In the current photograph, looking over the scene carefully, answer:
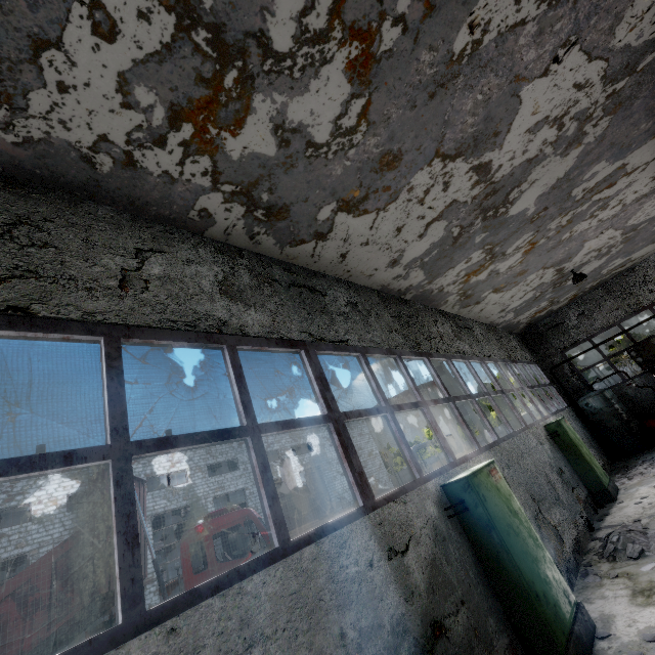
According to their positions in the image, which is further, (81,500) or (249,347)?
(81,500)

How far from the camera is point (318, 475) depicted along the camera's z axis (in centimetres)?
3462

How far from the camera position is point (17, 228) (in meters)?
3.17

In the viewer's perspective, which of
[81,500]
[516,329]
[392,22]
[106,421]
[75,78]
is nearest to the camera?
[106,421]

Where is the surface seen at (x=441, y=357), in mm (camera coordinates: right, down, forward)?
(2986, 790, 8570)

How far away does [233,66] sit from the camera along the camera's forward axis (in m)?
3.38

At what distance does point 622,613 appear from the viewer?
4824 millimetres

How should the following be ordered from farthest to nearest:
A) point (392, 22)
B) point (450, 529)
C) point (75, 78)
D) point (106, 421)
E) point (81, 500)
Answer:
point (81, 500) → point (450, 529) → point (392, 22) → point (75, 78) → point (106, 421)

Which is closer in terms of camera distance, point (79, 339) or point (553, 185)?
point (79, 339)

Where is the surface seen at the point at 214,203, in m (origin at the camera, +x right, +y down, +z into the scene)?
(-1.59, -1.75, 4.60)

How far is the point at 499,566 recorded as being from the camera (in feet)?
14.8

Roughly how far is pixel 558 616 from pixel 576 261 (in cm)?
1155

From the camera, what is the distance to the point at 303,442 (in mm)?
34531

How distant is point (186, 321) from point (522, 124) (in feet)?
20.2

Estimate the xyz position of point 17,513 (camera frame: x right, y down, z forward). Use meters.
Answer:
(-24.42, 14.65, 25.83)

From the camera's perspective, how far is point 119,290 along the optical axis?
11.5 feet

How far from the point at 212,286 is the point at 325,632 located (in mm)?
3925

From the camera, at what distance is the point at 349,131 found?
14.6ft

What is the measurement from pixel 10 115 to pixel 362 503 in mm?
5434

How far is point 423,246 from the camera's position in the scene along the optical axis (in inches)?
293

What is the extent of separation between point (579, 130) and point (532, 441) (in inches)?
301

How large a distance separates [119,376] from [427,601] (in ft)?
13.5

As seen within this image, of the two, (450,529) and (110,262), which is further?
(450,529)
